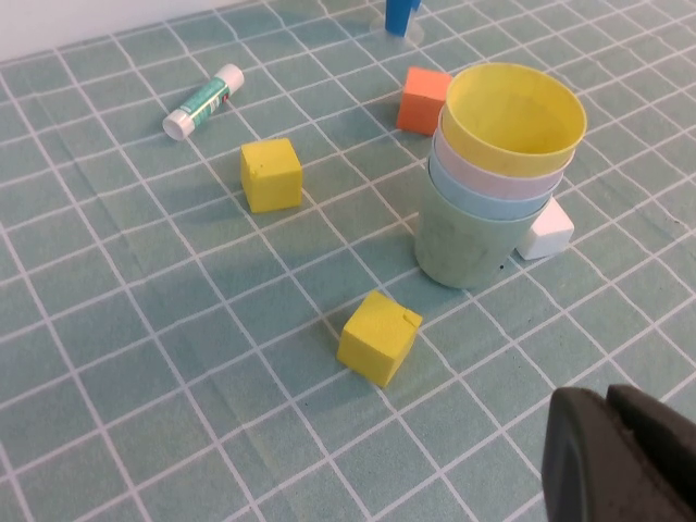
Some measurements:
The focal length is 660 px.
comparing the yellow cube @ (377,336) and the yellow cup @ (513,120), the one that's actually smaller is the yellow cube.
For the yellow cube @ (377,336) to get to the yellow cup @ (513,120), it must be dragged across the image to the right.
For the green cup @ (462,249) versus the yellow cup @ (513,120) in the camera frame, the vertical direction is down.
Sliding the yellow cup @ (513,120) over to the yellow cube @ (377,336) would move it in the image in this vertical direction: down.
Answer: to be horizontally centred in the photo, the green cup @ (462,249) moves left.
